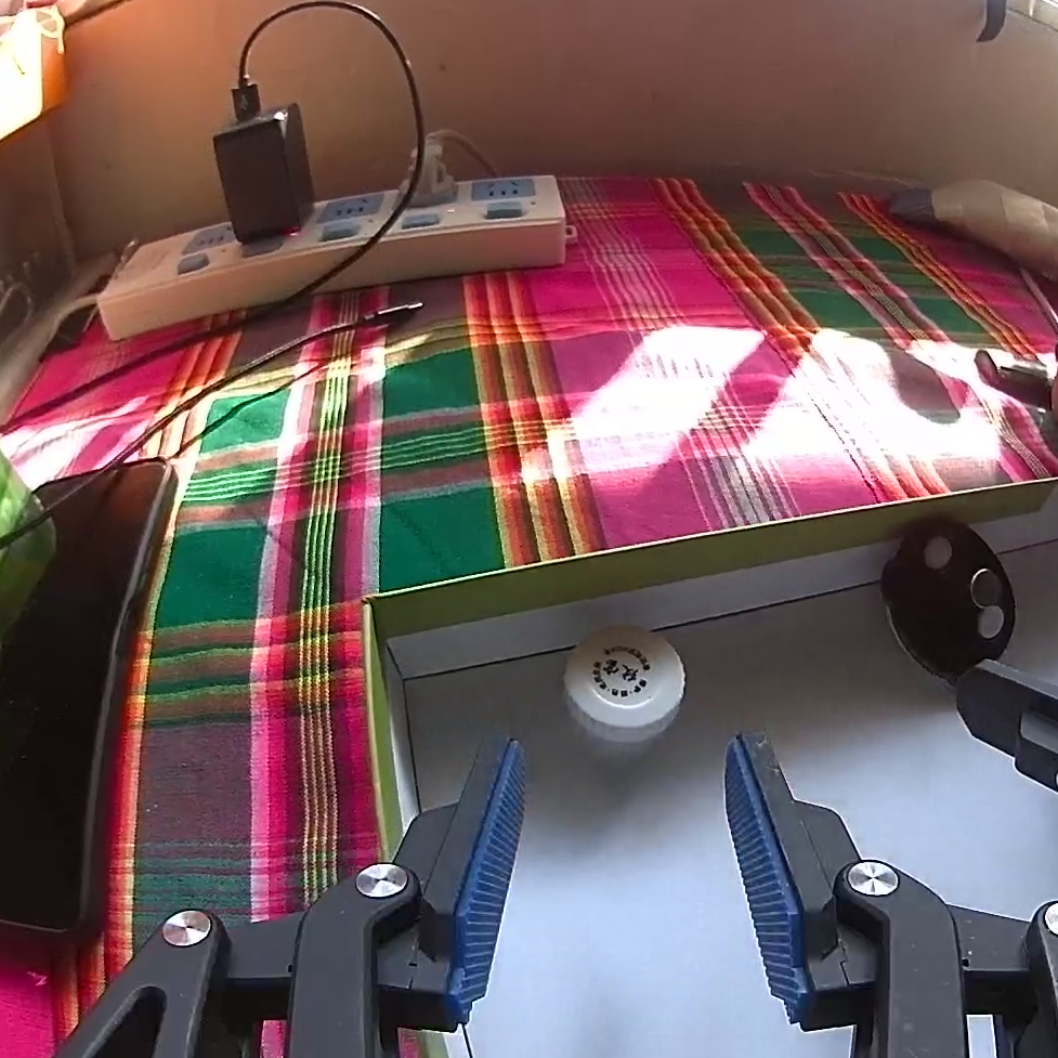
1. I'd like to know the distance between the plaid cloth at (729, 356) and the white bottle cap at (621, 675).
About 16.3cm.
2. Report the depth value at the white power strip at (500, 224).
About 28.1cm.
3. Can you estimate how wide the white bottle cap at (621, 675) actually is?
About 2.6cm.
